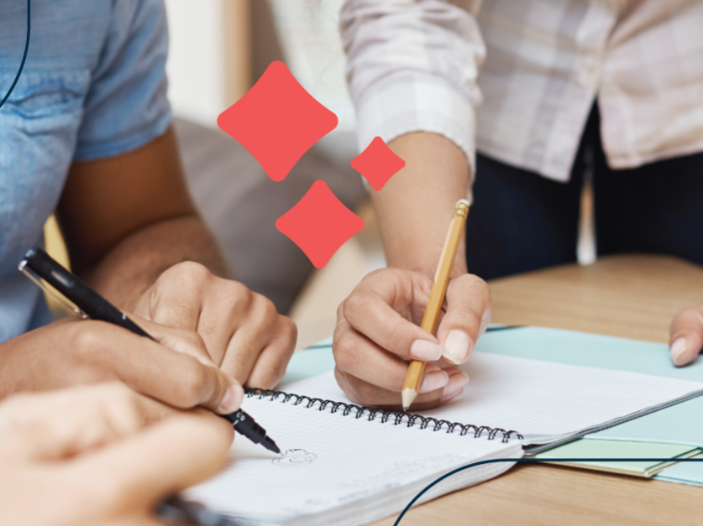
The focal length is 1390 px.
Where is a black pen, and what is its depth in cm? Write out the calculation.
Location: (112, 316)
Endpoints: (25, 253), (280, 450)
Size in pixels = √((280 - 25)² + (450 - 253)²) = 322 px
Real size ≈ 16.2 cm
Depth = focal length · real size / size in pixels = 1390 · 16.2 / 322 = 69.9 cm
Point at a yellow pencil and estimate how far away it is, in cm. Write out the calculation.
Location: (437, 299)
Endpoints: (404, 409), (464, 200)
Size in pixels = √((464 - 404)² + (409 - 200)²) = 217 px
Real size ≈ 12.6 cm
Depth = focal length · real size / size in pixels = 1390 · 12.6 / 217 = 80.7 cm
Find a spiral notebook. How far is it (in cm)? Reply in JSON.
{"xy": [416, 445], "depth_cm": 71.4}
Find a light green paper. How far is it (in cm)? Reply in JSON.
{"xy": [630, 358], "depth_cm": 89.7}
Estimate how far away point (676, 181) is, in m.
1.210
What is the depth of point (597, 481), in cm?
68.7
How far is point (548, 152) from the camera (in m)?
1.205
